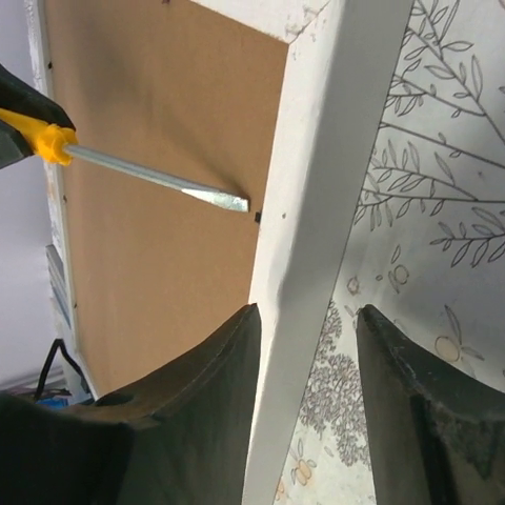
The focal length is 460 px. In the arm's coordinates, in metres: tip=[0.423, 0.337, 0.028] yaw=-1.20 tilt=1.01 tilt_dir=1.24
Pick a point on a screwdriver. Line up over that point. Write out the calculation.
Screwdriver: at (51, 139)
Spot straight below the gripper: (358, 296)
Gap right in the image: about -0.113 m
Gap up in the image: about 0.054 m
Image right, in the arm's axes = (cos(yaw), sin(yaw)) = (cos(-1.20), sin(-1.20)) = (0.362, -0.932)
Image up, in the arm's axes = (-sin(yaw), cos(yaw)) = (0.932, 0.362)
Move = gap right * image right + gap up * image up = -0.113 * (0.362, -0.932) + 0.054 * (0.932, 0.362) = (0.009, 0.125) m
Target = tip + move = (0.423, 0.337) + (0.009, 0.125) = (0.432, 0.462) m
Distance to move = sqrt(0.009^2 + 0.125^2) = 0.125 m
Lined up before the move (within 0.02 m)? 0.125 >= 0.02, so no
